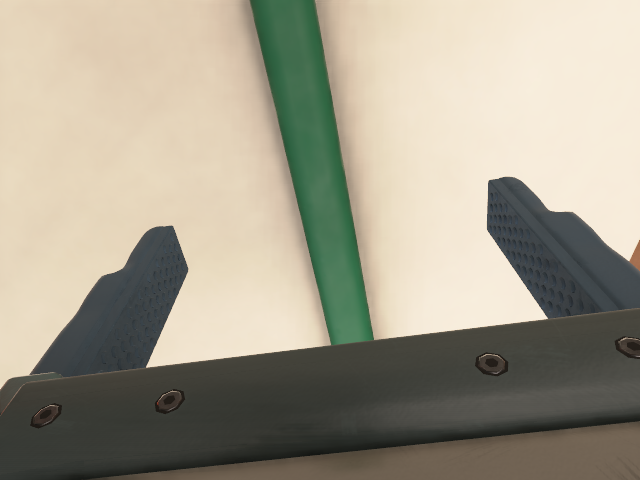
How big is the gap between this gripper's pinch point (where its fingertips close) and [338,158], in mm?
72

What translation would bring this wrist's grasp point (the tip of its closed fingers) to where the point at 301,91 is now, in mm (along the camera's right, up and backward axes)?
(-12, 63, -42)

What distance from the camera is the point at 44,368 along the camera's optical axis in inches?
4.06

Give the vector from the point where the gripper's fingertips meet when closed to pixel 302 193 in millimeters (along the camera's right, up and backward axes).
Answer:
(-13, 19, -68)

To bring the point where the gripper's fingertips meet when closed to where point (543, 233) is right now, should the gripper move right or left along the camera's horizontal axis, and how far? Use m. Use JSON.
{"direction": "right", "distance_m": 0.056}

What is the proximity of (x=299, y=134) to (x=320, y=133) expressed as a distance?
0.033 ft

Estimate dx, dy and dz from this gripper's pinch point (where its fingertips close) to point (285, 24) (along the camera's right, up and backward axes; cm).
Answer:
(-1.8, 8.7, -2.8)

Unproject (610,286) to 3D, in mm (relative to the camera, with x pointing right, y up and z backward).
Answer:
(62, -10, -97)

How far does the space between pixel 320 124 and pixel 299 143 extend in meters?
0.01

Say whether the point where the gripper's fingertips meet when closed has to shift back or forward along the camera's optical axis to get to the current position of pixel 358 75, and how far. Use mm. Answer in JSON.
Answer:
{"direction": "forward", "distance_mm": 60}

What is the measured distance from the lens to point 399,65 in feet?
0.72

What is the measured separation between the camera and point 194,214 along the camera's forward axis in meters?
0.26

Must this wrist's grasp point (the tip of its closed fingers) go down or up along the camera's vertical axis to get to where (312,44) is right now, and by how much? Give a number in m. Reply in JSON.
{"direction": "up", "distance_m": 0.081}

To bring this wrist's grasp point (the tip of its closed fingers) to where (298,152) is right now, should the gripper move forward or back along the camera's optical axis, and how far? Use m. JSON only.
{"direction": "forward", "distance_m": 0.057}

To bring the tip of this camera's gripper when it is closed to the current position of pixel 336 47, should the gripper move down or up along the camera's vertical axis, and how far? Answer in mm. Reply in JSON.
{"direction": "up", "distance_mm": 87}

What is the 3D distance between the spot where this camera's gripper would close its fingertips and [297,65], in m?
0.08

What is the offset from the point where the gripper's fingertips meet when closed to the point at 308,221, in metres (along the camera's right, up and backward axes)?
(-0.010, 0.005, -0.077)

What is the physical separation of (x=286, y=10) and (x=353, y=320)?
16.9 centimetres

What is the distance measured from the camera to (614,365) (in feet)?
0.21

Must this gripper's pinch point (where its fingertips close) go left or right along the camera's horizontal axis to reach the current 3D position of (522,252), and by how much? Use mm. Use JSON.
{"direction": "right", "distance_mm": 55}
